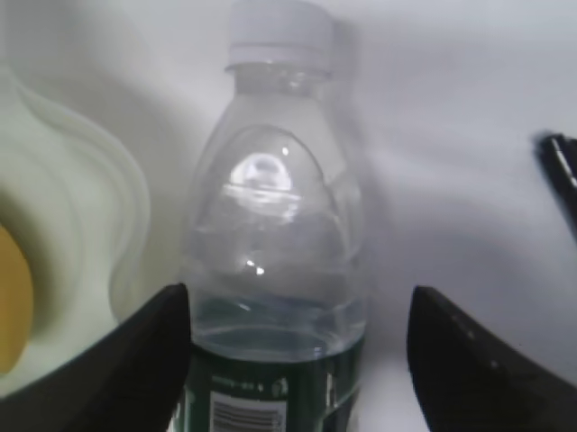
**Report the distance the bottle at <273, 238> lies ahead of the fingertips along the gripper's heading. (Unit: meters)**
About 0.039m along the axis.

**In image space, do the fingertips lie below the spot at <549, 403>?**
No.

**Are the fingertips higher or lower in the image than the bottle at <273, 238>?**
The fingertips are lower in the image.

